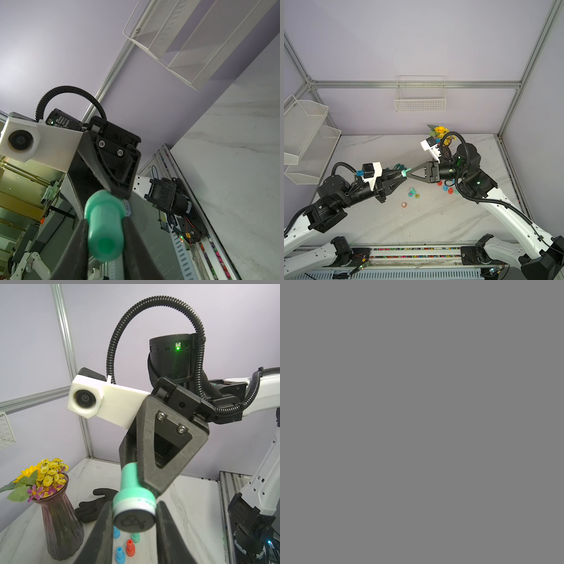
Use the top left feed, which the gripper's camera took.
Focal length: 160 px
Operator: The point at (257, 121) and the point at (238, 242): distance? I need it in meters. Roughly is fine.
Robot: 0.31
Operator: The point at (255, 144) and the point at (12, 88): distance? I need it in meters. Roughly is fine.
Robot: 0.86
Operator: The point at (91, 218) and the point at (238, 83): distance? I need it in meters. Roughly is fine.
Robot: 0.71
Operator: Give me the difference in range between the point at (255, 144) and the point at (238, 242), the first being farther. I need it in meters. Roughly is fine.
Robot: 0.08
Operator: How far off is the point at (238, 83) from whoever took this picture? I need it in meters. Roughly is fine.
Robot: 0.65
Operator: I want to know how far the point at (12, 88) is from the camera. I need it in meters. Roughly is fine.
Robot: 0.55
